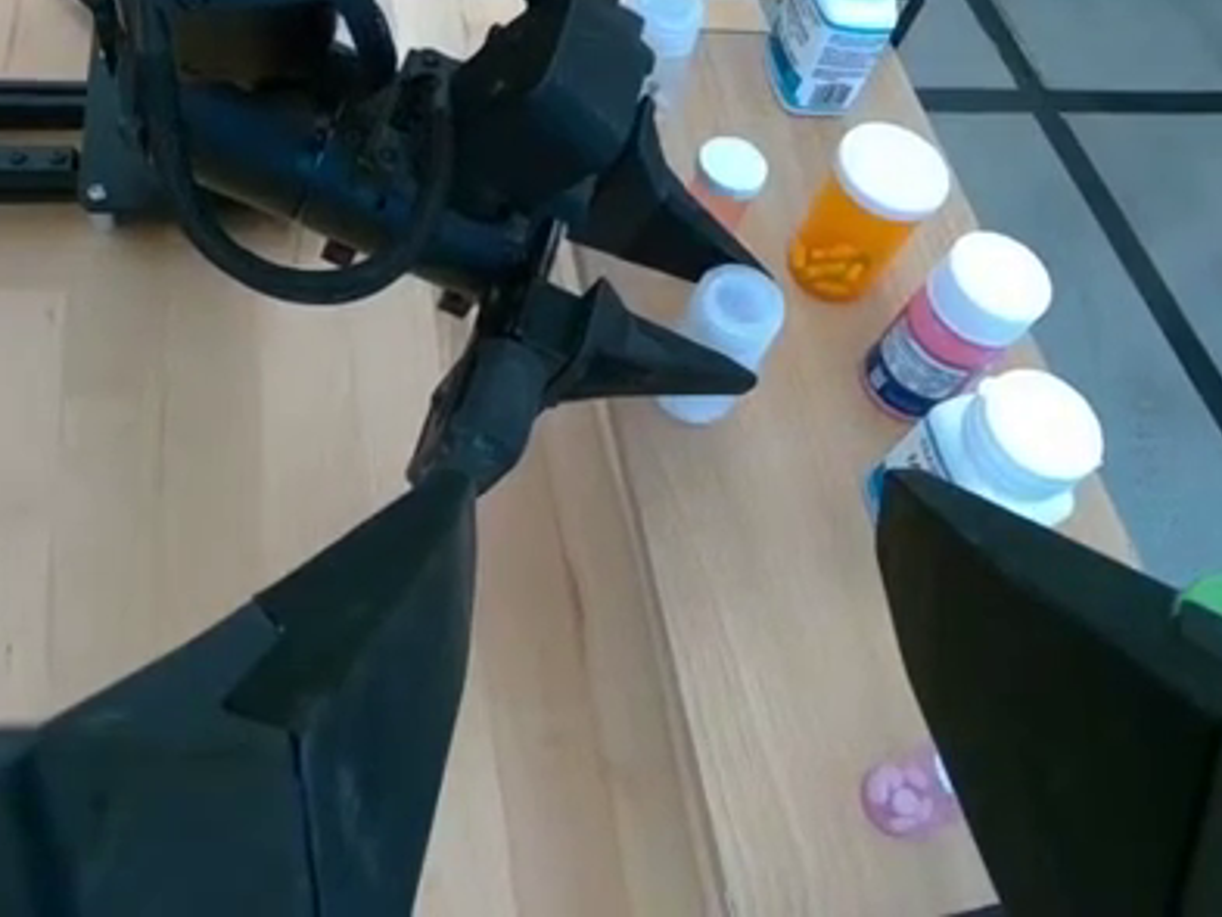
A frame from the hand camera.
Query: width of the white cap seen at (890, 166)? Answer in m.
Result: Approximately 0.044 m.
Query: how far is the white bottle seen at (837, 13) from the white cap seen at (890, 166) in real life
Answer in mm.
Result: Close to 96 mm.
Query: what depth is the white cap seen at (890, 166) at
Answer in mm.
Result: About 385 mm from the camera.
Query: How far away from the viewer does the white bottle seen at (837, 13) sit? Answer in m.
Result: Around 0.441 m.
